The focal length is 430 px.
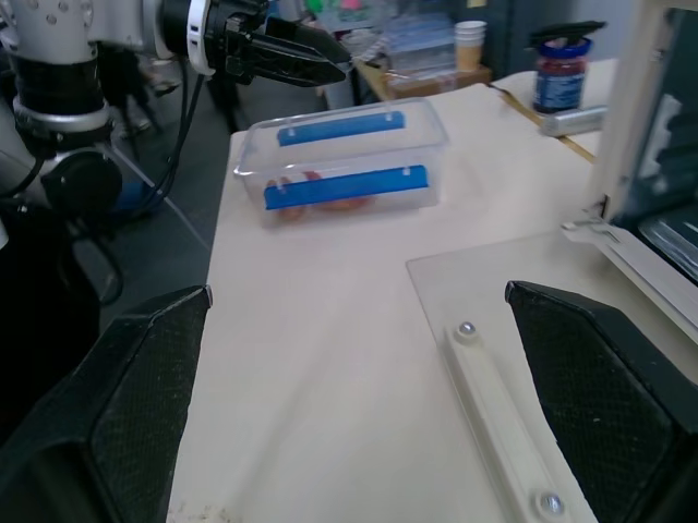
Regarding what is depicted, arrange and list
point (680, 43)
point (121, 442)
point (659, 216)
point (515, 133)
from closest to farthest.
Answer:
point (121, 442), point (680, 43), point (659, 216), point (515, 133)

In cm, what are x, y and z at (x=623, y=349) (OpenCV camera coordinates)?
(4.3, 1.4, 6.6)

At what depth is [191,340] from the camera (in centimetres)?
8.9

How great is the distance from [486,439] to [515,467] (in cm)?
1.9

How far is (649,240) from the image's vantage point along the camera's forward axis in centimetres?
28.8

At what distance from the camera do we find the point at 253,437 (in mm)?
258

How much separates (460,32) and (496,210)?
2.348ft

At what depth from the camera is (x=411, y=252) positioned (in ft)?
1.237

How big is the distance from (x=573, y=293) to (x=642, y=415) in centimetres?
2.9

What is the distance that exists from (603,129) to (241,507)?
0.319 metres

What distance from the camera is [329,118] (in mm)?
497

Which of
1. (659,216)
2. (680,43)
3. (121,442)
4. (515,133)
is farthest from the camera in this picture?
(515,133)

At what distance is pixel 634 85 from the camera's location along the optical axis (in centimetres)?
25.8

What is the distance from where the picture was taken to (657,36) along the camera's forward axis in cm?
23.9

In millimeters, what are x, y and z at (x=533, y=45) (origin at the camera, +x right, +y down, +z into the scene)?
(225, -250, 506)

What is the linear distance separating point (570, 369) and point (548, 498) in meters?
0.164

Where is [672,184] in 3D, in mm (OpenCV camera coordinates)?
(226, -50, 294)

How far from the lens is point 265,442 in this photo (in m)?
0.254

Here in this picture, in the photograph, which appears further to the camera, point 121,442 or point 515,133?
point 515,133

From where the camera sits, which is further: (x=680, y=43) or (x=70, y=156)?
(x=70, y=156)

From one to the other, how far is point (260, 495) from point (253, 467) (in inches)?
0.66

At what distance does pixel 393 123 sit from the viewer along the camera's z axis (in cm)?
49.6

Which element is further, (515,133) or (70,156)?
(515,133)
